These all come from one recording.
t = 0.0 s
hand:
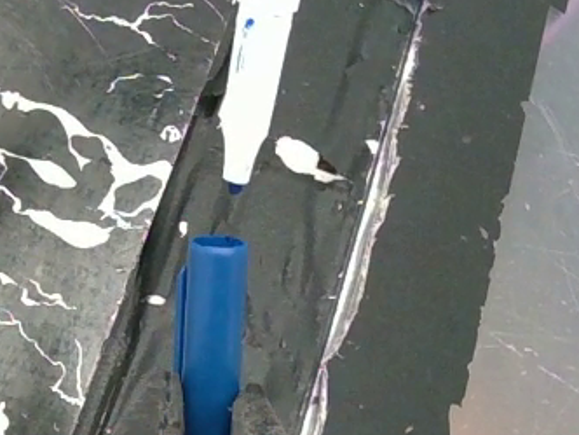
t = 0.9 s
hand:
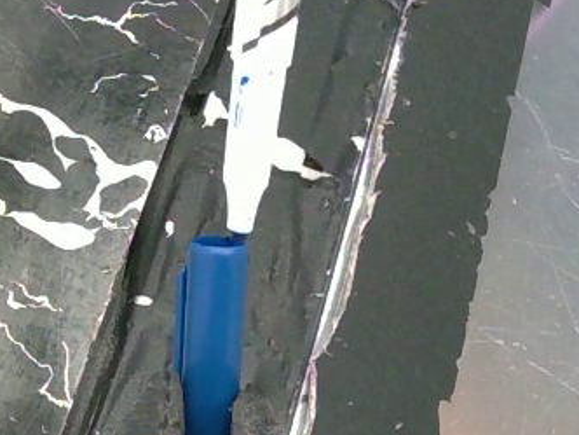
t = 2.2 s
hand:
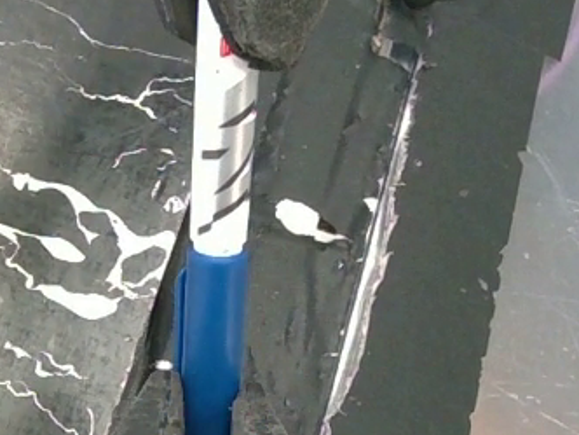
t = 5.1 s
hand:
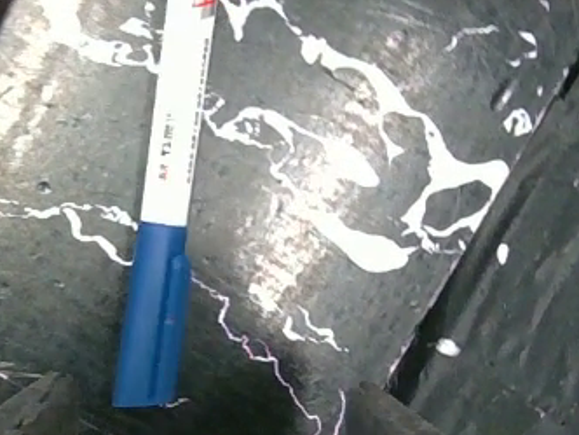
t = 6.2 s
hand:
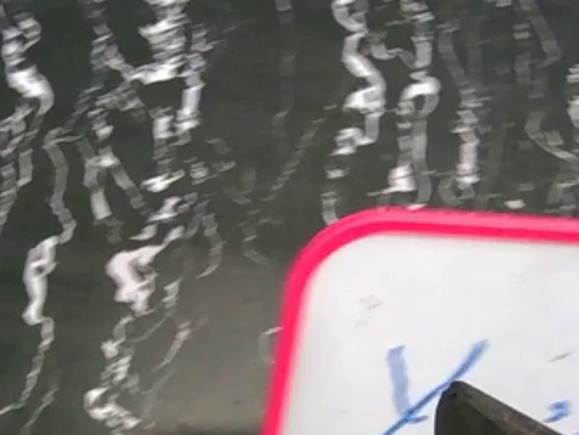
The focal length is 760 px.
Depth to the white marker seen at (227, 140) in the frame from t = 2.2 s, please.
12.2 centimeters

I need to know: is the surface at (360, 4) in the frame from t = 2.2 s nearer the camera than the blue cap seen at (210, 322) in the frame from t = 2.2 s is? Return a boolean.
false

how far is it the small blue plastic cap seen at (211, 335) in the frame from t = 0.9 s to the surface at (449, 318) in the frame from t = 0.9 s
16.5 centimeters

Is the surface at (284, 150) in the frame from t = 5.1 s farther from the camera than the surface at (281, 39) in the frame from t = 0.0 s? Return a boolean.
true

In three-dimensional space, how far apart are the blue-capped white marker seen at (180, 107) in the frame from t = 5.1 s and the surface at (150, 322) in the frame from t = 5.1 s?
4.8 centimeters

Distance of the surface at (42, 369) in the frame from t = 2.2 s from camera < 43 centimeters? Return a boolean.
true

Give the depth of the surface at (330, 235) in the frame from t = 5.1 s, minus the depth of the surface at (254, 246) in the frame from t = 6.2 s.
-28.2 centimeters

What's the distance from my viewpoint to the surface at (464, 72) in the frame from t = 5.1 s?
18.6 centimeters

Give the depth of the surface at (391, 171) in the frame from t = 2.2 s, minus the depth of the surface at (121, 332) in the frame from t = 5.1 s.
13.6 centimeters

